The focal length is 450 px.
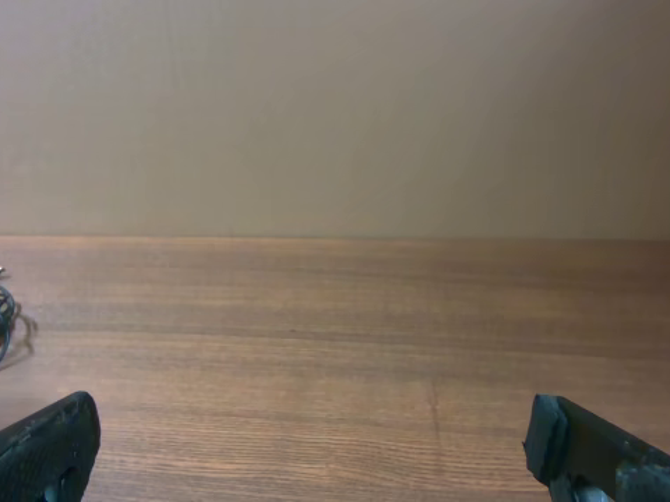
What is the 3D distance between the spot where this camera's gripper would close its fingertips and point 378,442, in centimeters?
24.8

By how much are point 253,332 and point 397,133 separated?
31.0 centimetres

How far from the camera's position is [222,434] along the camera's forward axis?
12.77 inches

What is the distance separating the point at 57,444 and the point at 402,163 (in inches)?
21.73

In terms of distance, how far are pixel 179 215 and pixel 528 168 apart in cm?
47.5

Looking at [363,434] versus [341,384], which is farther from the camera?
[341,384]

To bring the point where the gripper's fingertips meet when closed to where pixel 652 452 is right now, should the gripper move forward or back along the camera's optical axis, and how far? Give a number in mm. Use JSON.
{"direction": "back", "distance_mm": 25}

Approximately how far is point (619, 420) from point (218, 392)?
1.001 ft

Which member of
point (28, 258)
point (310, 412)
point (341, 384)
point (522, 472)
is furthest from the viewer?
point (28, 258)

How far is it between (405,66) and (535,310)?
313 millimetres

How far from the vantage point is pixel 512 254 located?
0.588 metres

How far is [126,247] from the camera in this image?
61.1 centimetres

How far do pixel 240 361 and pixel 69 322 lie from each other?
0.196 m

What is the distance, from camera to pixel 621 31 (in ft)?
1.693

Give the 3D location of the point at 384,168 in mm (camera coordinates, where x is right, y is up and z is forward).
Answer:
(64, 108, 595)

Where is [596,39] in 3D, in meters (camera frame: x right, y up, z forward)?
(0.299, 0.241, 0.521)

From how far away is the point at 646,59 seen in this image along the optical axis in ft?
1.734

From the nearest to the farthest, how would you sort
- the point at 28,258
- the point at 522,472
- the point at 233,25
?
the point at 522,472 < the point at 233,25 < the point at 28,258

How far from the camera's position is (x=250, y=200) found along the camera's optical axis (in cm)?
62.1

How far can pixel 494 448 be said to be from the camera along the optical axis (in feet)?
1.035

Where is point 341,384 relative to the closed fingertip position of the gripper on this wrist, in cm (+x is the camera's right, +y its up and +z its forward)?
(0.8, -7.5, 27.7)

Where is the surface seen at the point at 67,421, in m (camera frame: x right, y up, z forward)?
(-0.049, -0.031, 0.081)

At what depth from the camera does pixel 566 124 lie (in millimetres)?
564

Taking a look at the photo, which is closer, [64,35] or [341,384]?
[341,384]

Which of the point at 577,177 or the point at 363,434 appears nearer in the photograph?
the point at 363,434

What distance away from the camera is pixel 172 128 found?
22.82 inches

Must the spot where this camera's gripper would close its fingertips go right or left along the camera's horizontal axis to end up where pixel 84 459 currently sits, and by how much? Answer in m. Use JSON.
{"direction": "left", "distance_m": 0.046}
